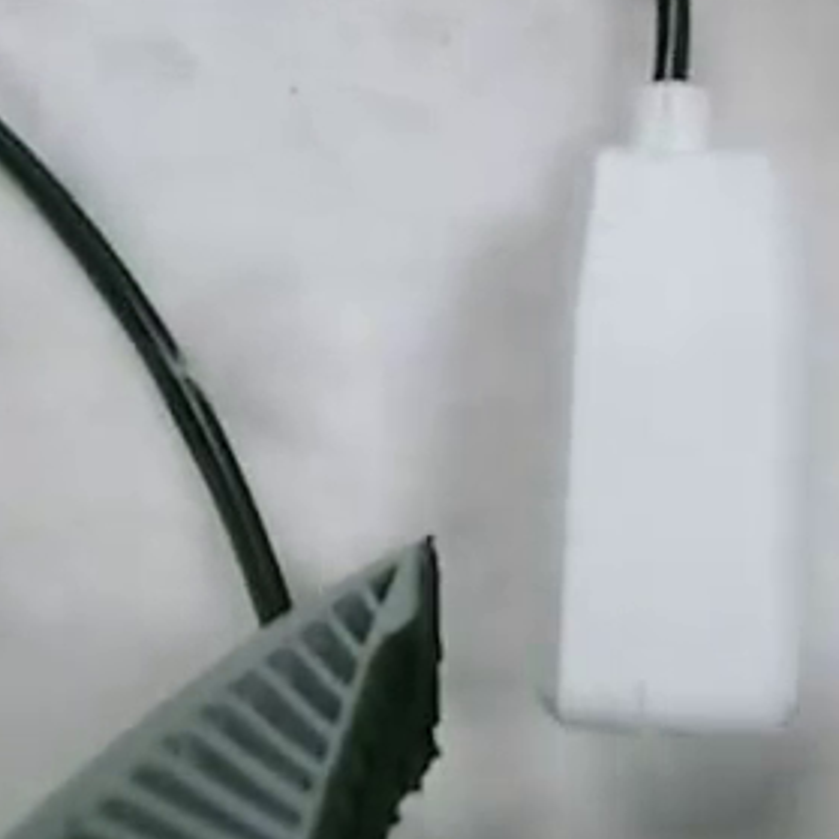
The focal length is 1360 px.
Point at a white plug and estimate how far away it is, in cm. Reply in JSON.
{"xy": [645, 506], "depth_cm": 13.4}
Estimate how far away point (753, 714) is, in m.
0.13
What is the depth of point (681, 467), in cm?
13.4
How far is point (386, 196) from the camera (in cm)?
14.0
